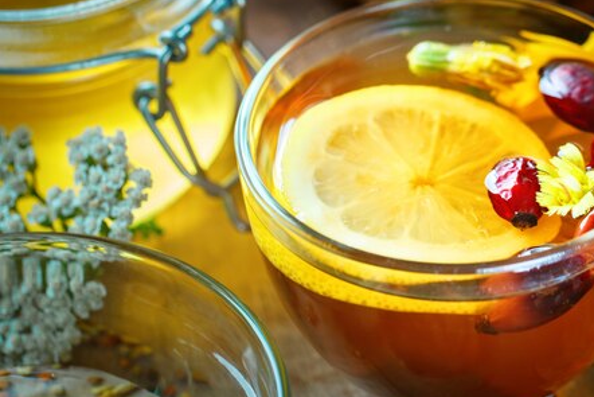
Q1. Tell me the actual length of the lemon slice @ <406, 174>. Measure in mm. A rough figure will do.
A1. 59

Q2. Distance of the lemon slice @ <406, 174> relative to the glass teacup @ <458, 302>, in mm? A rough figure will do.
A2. 40

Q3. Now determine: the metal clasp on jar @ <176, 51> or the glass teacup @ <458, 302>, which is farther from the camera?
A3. metal clasp on jar

